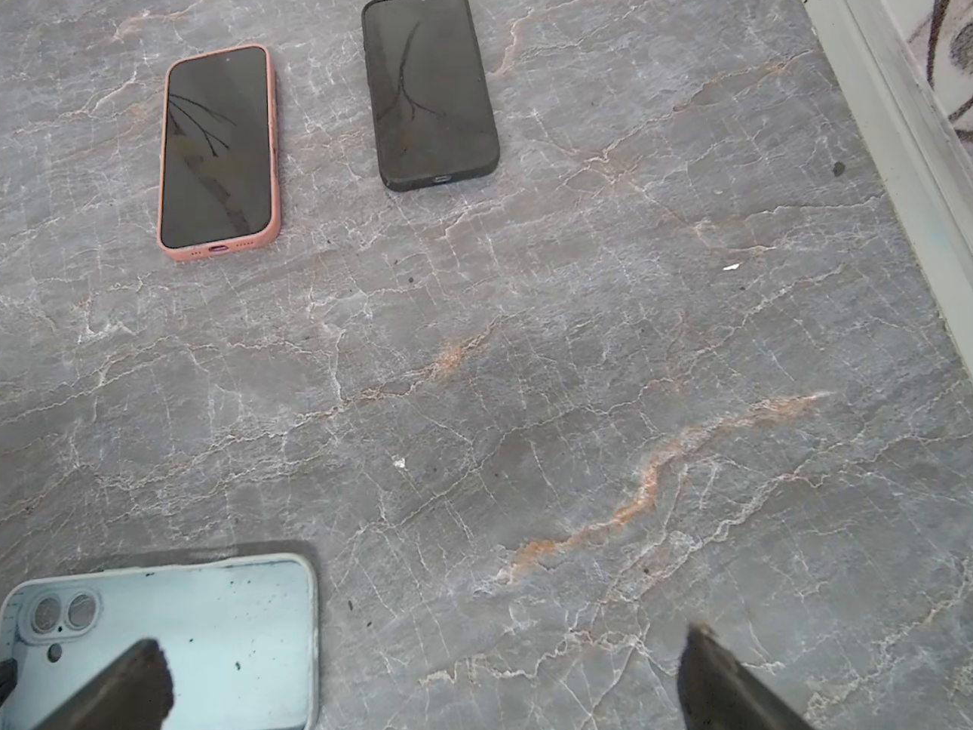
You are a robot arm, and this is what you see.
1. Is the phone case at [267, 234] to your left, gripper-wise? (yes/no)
yes
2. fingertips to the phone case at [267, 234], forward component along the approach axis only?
The approach depth from the fingertips to the phone case at [267, 234] is about 24.8 cm.
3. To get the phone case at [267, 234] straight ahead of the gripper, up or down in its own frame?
For pointing at the phone case at [267, 234], the required vertical shift in the tool frame is up.
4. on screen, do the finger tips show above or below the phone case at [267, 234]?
The finger tips appear below the phone case at [267, 234] in the picture.
